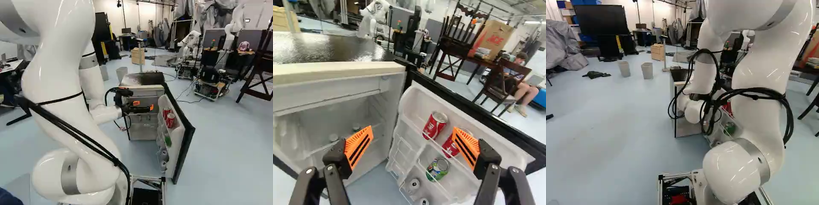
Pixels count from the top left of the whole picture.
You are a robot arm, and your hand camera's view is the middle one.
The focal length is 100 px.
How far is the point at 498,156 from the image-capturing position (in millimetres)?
108

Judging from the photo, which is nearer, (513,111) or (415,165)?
(415,165)

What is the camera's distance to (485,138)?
11.18 inches

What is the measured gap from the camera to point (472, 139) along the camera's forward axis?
0.14 m

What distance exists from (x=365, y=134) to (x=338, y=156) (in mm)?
52

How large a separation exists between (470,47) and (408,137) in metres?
1.89

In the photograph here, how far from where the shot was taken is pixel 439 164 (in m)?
0.39

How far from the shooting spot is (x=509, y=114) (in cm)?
211.0

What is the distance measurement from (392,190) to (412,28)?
8.648 ft

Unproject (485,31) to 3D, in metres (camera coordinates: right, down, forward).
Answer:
(1.302, -1.350, 1.795)

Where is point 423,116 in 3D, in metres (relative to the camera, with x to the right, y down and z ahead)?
(0.040, 0.040, 0.408)

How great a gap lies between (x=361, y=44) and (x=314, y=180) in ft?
1.69

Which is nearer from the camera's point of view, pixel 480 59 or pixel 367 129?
pixel 367 129

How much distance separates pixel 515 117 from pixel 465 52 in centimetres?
172.9

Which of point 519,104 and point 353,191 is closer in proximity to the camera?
point 353,191

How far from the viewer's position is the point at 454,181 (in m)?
0.42

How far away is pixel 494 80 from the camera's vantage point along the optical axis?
1590mm

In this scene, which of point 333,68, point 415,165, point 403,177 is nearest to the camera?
point 333,68

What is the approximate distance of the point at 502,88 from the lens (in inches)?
56.97

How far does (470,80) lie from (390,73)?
3.06 meters

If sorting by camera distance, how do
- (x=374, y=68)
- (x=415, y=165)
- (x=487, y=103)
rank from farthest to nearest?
1. (x=487, y=103)
2. (x=415, y=165)
3. (x=374, y=68)

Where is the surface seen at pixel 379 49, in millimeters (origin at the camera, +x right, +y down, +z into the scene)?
(-156, -258, 459)

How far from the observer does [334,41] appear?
38.6 cm
